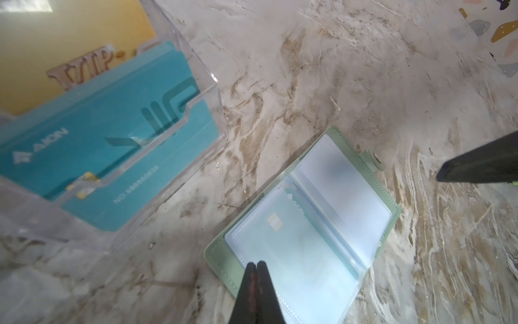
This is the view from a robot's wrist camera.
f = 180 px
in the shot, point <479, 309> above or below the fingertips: Below
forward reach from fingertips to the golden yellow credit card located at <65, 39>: 3.4 centimeters
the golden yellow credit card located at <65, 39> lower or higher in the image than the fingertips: Higher
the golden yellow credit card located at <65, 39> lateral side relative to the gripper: Left
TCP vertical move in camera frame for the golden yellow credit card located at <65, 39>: Up
